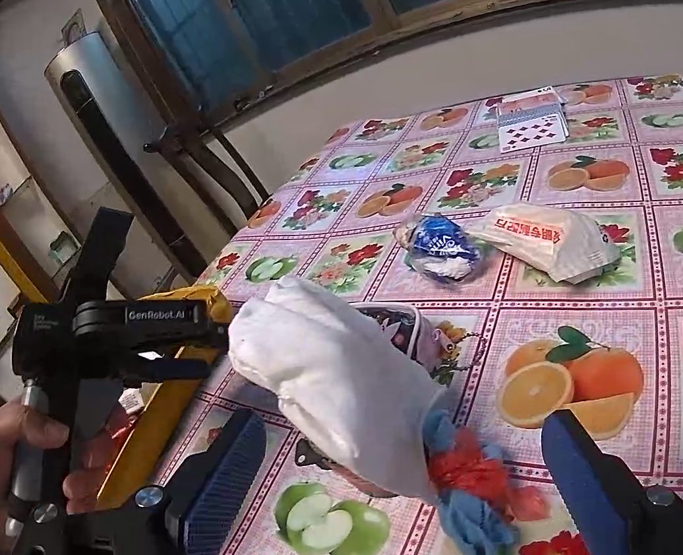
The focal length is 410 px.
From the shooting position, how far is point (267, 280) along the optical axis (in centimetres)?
50.5

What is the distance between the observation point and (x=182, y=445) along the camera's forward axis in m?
0.34

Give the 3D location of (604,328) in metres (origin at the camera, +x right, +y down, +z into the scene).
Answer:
(0.169, 0.032, 0.222)

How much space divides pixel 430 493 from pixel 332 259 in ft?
1.07

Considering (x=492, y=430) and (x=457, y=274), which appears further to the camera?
(x=457, y=274)

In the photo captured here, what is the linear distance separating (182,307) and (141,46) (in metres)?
2.31

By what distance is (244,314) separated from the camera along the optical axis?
190mm

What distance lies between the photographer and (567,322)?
24.2 cm

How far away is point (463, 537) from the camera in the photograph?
150 mm

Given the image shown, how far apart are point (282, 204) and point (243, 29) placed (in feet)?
4.82

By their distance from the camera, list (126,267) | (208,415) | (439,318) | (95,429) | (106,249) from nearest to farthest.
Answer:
(95,429), (106,249), (439,318), (208,415), (126,267)

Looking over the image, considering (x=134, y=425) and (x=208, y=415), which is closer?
(x=134, y=425)

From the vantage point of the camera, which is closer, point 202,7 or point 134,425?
point 134,425

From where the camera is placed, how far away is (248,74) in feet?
6.03

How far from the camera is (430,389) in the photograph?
21.7 centimetres

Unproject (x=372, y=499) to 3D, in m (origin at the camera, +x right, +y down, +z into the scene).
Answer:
(0.016, 0.134, 0.220)

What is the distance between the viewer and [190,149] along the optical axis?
1.40 meters

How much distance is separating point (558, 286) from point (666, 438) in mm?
143

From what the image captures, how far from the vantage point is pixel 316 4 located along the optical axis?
149.0cm

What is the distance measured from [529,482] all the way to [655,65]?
4.376ft

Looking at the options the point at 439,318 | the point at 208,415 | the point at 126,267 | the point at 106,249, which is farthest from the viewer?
the point at 126,267

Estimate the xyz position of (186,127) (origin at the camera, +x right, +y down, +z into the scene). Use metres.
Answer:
(-0.612, -0.578, 1.415)

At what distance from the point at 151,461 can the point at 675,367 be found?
43.2cm
